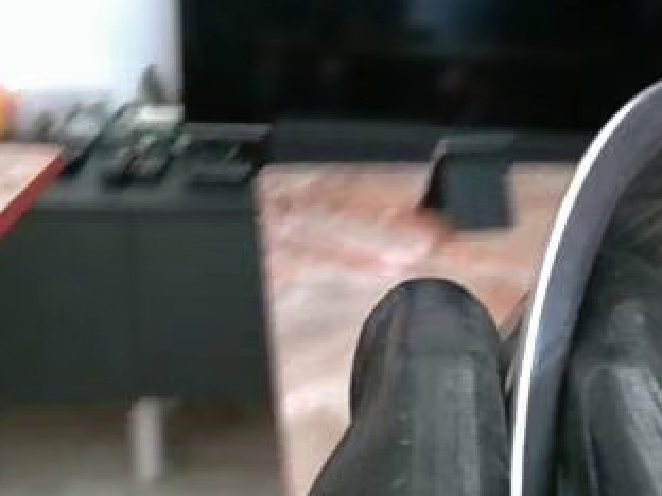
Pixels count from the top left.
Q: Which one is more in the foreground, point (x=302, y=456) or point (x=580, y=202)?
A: point (x=580, y=202)
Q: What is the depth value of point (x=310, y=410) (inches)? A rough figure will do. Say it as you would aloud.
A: eighteen inches
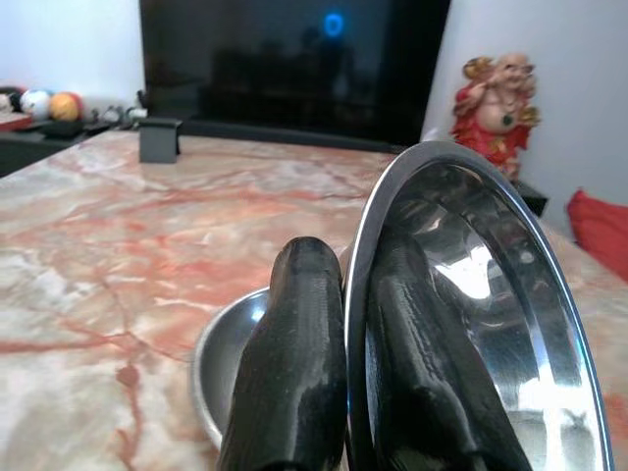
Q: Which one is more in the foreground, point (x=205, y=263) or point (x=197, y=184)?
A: point (x=205, y=263)
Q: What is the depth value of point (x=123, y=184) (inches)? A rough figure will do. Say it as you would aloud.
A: twenty-five inches
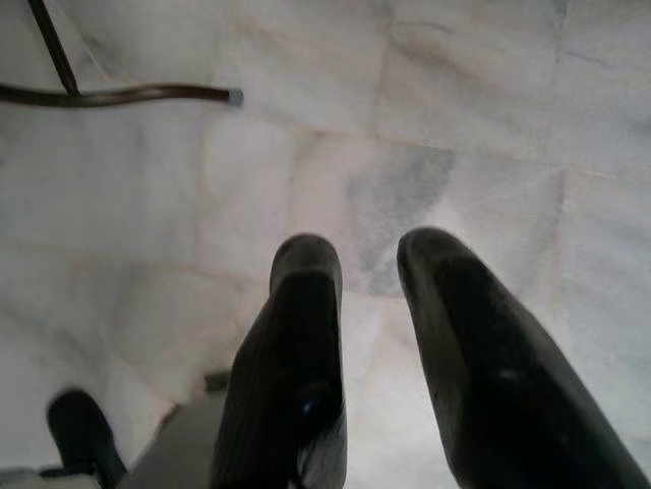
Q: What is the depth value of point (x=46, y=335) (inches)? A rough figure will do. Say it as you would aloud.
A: twenty-five inches
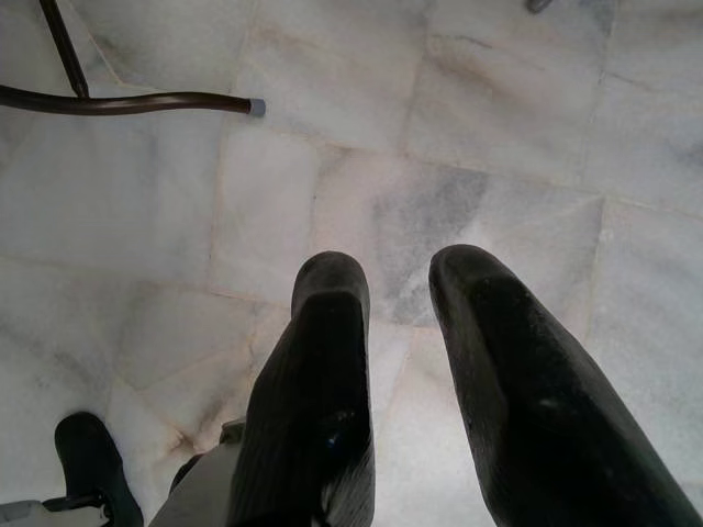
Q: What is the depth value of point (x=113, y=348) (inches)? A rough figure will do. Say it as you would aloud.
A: twenty-five inches
